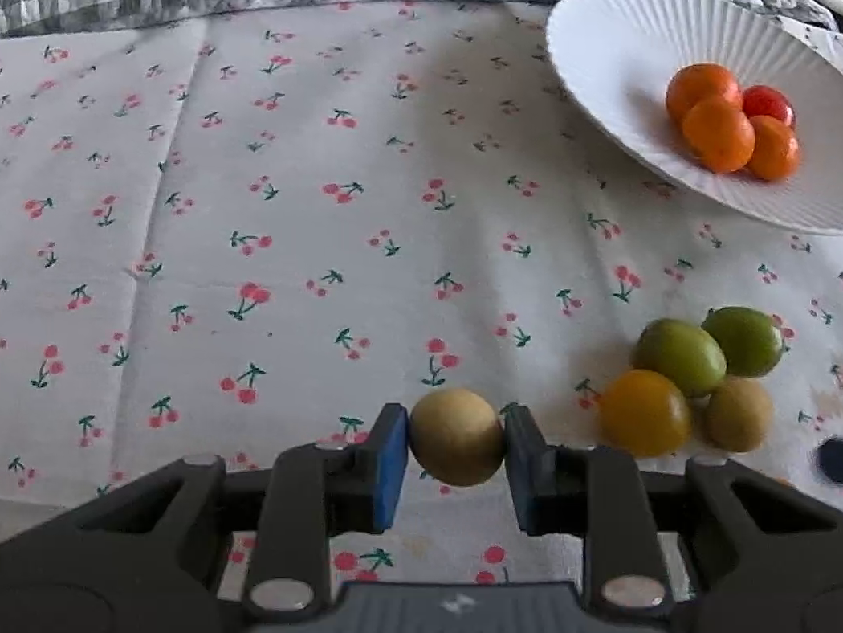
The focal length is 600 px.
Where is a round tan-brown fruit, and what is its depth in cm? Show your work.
Location: (456, 435)
Edges: (456, 388), (456, 486)
Size in pixels = 486 − 388 = 98 px
Real size ≈ 2.4 cm
Depth = focal length × real size / size in pixels = 600 × 2.4 / 98 = 14.7 cm
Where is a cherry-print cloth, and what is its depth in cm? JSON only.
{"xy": [271, 252], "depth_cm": 23.7}
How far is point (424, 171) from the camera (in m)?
0.270
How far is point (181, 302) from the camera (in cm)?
21.8
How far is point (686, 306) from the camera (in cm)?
24.2
